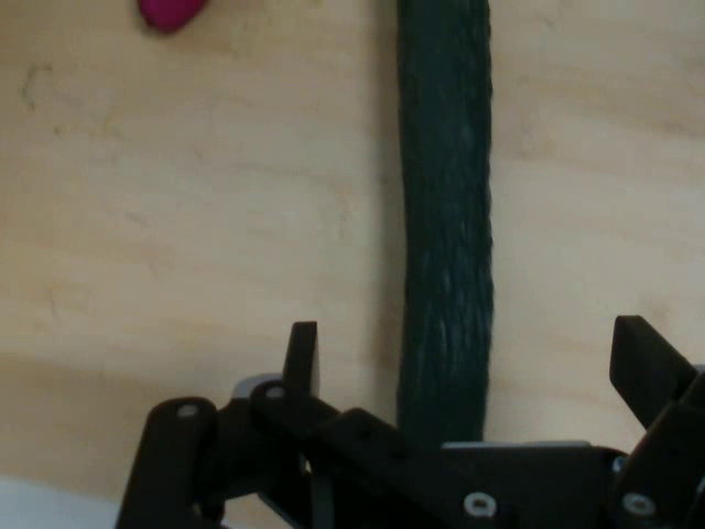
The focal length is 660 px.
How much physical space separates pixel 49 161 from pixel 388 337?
0.160 metres

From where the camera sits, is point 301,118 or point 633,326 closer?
point 633,326

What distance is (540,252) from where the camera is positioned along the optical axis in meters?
0.270

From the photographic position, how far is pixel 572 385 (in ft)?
0.841

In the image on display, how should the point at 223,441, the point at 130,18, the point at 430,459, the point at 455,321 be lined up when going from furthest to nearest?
the point at 130,18
the point at 455,321
the point at 223,441
the point at 430,459

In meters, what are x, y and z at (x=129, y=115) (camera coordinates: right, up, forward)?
(-0.096, 0.064, 0.287)

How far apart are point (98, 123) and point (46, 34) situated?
0.051 meters

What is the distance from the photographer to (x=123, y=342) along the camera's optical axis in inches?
10.32

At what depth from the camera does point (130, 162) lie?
11.09 inches

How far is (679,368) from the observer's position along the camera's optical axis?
0.481 feet

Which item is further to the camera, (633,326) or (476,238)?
(476,238)

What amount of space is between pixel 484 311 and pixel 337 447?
139 millimetres

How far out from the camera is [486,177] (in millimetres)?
250

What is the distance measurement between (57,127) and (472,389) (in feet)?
0.665

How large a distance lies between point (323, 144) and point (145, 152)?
0.075 meters

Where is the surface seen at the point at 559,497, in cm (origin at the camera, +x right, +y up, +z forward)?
(3.2, -3.7, 10.5)

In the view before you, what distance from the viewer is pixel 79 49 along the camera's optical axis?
0.296 m

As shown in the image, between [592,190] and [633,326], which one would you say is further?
[592,190]

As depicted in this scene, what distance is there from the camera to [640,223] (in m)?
0.273

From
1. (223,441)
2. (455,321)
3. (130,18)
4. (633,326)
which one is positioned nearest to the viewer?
(223,441)

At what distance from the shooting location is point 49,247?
0.894 feet

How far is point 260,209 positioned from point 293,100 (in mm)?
51

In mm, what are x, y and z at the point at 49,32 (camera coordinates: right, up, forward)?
(-135, 103, 298)
